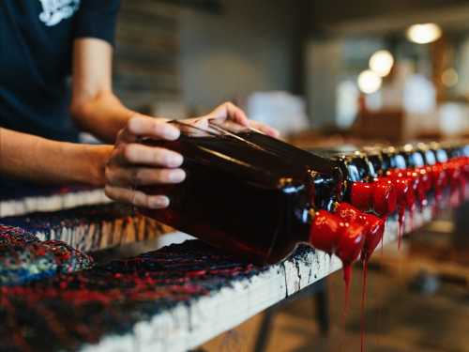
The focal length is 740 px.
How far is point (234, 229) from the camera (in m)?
0.65
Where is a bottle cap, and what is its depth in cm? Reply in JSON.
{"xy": [351, 241], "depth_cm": 59.4}
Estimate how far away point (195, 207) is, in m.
0.67
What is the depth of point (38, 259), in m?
0.60
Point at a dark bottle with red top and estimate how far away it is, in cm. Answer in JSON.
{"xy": [251, 200], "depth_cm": 62.7}
